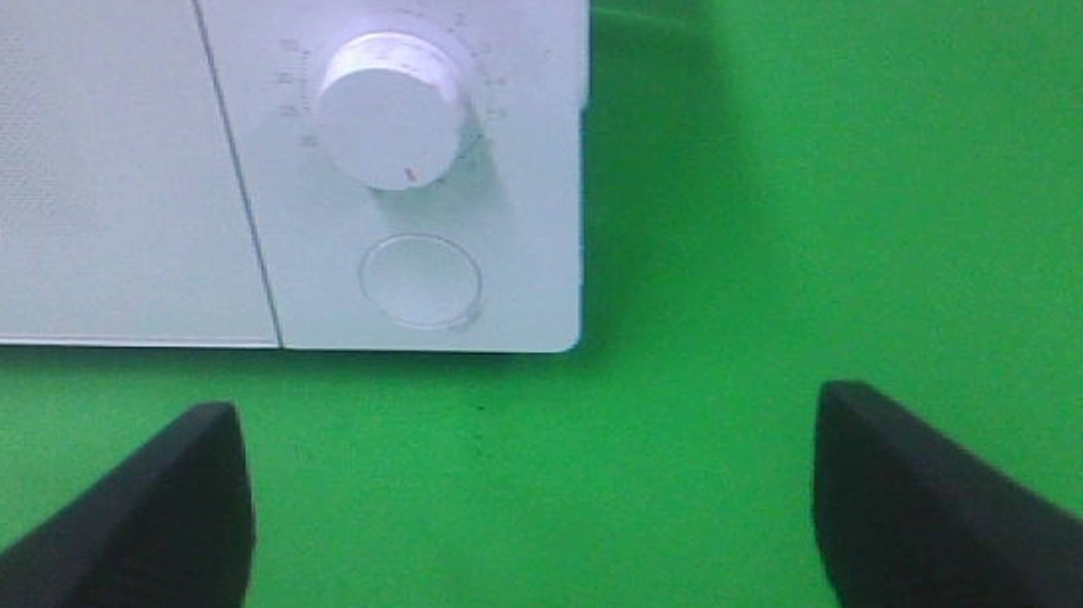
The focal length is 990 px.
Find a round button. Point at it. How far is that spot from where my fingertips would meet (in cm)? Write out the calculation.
Where the fingertips would meet: pixel (517, 460), depth ≈ 12.0 cm
Round button: pixel (420, 278), depth ≈ 28.5 cm
Forward = object depth − fingertip depth = 28.5 − 12.0 = 16.5 cm
Right of the fingertips ≈ -2.8 cm
Down from the fingertips ≈ -0.9 cm
Distance = √(forward² + right² + down²) = √(16.5² + (-2.8)² + (-0.9)²) = 16.8 cm
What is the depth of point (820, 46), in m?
0.521
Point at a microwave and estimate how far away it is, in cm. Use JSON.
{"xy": [234, 28], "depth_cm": 24.4}
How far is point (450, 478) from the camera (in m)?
0.286
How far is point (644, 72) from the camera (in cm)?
49.0
